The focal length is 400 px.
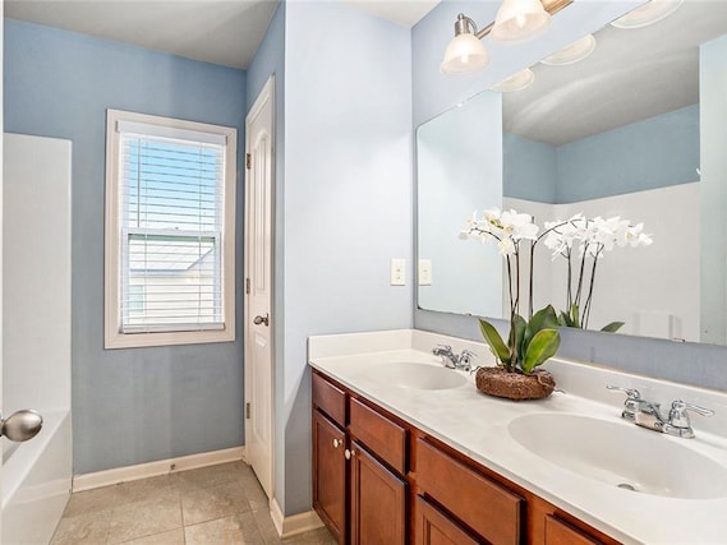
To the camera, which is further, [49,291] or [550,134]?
[49,291]

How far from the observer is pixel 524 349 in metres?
1.31

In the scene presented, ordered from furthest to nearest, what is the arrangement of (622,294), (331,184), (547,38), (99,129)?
1. (99,129)
2. (331,184)
3. (547,38)
4. (622,294)

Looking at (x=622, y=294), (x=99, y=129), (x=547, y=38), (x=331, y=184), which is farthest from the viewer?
(x=99, y=129)

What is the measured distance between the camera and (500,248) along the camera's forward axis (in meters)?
1.38

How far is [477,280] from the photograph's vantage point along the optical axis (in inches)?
68.4

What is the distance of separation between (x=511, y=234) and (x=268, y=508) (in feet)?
5.90

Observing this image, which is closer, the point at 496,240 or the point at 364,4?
the point at 496,240

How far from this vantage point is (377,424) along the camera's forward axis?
4.25 ft

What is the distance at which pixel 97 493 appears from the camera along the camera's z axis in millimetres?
2190

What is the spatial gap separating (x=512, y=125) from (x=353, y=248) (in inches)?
34.0

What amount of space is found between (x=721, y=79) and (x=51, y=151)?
2.76 m

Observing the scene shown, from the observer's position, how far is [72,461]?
86.9 inches

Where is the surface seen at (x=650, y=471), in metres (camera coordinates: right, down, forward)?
(0.69, 0.48, 0.97)

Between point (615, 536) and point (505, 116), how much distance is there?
4.70 ft

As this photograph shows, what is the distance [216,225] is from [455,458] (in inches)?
84.0

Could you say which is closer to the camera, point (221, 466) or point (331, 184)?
point (331, 184)

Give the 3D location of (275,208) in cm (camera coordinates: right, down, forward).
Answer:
(-43, -31, 195)

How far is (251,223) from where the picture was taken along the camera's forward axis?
2.42 metres

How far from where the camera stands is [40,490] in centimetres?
170

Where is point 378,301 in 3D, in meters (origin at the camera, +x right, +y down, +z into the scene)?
(0.08, 0.15, 2.01)

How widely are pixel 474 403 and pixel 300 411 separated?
919mm

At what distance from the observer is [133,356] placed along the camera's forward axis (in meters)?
2.37
